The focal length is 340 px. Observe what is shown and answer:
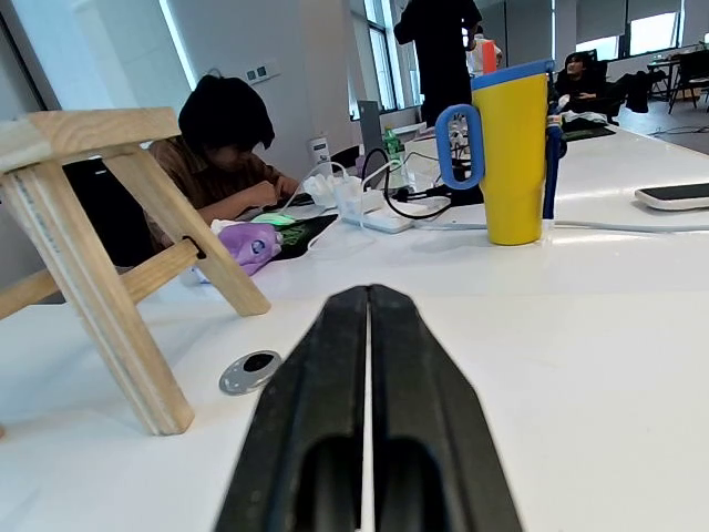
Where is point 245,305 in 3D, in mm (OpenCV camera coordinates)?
(-141, 28, 418)

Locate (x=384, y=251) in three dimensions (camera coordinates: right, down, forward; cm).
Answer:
(4.3, -5.1, 53.7)

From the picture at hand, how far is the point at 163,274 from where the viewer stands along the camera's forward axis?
30.4 centimetres

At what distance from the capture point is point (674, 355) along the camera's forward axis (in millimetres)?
229

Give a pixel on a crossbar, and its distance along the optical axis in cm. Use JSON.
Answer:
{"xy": [155, 275], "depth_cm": 29.7}

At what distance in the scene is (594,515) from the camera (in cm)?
15.6

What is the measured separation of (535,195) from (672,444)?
1.026 ft

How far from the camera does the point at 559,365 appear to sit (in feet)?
0.803

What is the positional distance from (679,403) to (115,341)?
1.221 feet

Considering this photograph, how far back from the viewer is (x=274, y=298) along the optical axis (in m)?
0.465

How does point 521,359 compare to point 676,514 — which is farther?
point 521,359

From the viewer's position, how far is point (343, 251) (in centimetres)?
58.2

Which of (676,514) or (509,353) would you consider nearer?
(676,514)

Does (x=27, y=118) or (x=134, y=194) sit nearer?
(x=27, y=118)

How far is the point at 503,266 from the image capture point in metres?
0.401

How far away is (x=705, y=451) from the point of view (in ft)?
0.551

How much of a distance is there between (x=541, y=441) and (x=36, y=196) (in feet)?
1.170

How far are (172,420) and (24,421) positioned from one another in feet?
0.631
